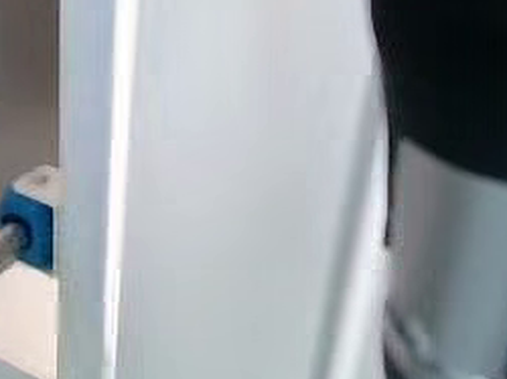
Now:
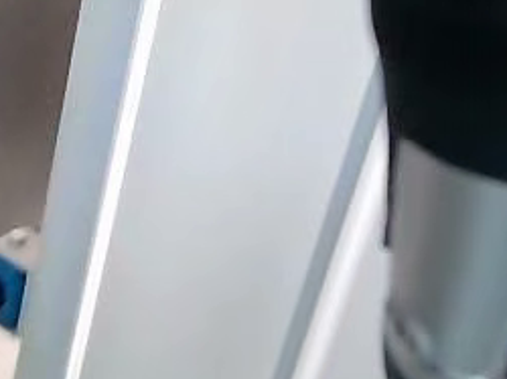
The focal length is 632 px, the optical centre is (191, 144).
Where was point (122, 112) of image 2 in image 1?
[120, 0]
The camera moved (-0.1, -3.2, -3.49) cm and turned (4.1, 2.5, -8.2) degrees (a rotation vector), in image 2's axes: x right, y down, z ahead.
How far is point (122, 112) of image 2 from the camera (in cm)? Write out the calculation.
In image 1: (120, 0)
Lens distortion: small
With the camera's turn undone = (120, 0) rotated by (-4.1, -2.5, 8.2) degrees = (111, 36)
Shift in y = 36 - 112 = -76 px
Pixels from centre = 36 - 144 = -108 px
Depth = (focal length · move down - pixels from centre · move ahead) / shift = (632 · (-3.2) - (-108) · (-3.49)) / (-76) = (-2022.4 - 376.92) / (-76) = -2399.32 / (-76) = 31.6 cm
